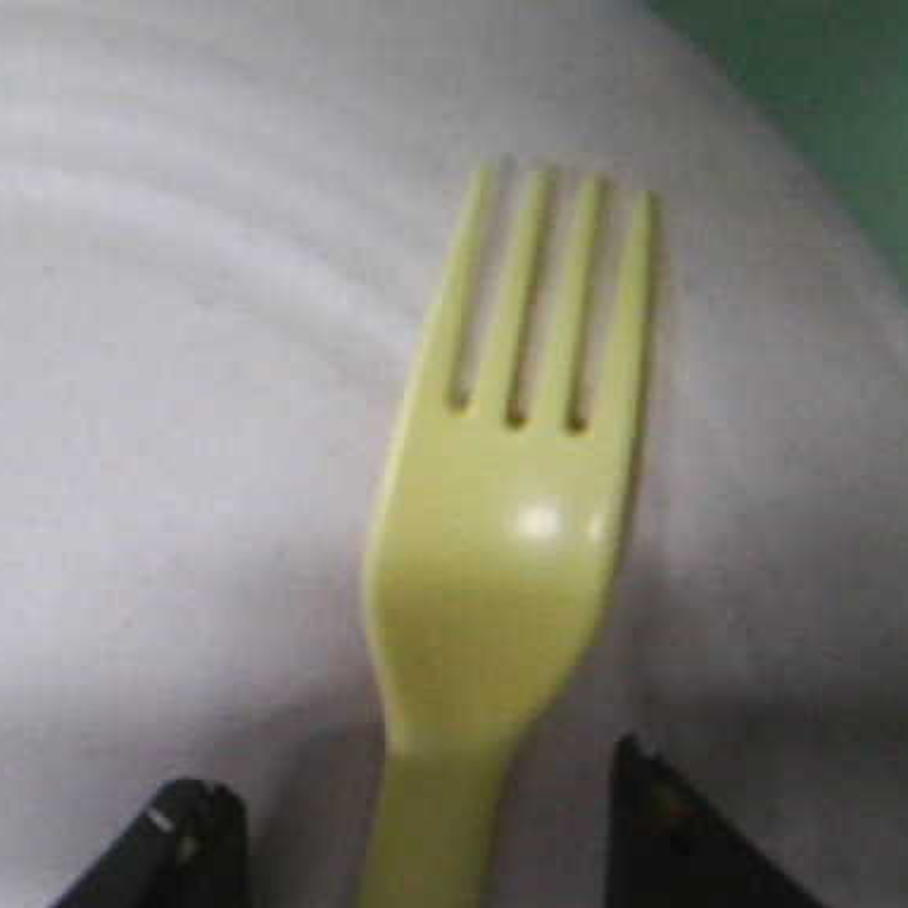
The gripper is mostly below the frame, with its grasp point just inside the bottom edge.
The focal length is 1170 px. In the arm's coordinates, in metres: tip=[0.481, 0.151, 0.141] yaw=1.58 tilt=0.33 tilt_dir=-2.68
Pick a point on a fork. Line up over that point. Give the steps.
Fork: at (476, 664)
Where the gripper would land: (432, 850)
Gap right in the image ≈ 0.005 m
Gap up in the image ≈ 0.019 m
Image right, in the arm's axes = (cos(yaw), sin(yaw)) = (cos(1.58), sin(1.58)) = (-0.009, 1.000)
Image up, in the arm's axes = (-sin(yaw), cos(yaw)) = (-1.000, -0.009)
Move = gap right × image right + gap up × image up = 0.005 × (-0.009, 1.000) + 0.019 × (-1.000, -0.009) = (-0.019, 0.005) m
Goal = tip + move = (0.481, 0.151) + (-0.019, 0.005) = (0.462, 0.156) m
Length of the move = √((-0.019)² + 0.005²) = 0.01965 m
Lined up before the move (within 0.02 m)? 0.01965 < 0.02, so yes
